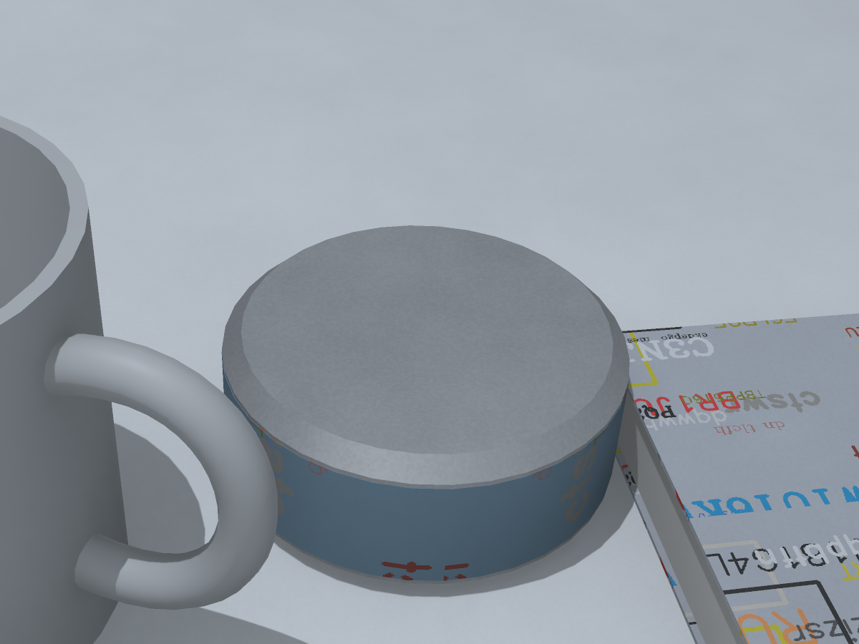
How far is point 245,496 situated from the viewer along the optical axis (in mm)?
215

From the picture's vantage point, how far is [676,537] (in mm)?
273

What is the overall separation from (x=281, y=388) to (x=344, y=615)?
4.6cm

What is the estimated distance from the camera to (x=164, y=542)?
0.276 meters

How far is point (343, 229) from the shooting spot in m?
0.372

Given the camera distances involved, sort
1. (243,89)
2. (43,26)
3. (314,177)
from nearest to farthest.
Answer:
1. (314,177)
2. (243,89)
3. (43,26)

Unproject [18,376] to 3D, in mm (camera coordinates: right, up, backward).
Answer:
(-63, -8, -207)

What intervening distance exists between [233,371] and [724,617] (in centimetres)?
10.6

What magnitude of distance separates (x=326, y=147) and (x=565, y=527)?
0.173 metres

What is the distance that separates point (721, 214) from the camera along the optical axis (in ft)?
1.273

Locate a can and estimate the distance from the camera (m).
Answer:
(428,401), 0.262 m

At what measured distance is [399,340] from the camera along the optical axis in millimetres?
277

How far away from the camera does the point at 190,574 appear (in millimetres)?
232

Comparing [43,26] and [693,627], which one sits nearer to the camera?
[693,627]

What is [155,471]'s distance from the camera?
0.960 ft

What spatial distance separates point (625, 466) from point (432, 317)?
0.186 ft

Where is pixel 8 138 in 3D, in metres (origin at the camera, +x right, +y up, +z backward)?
(-0.076, 0.033, -0.245)

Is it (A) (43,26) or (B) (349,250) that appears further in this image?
(A) (43,26)
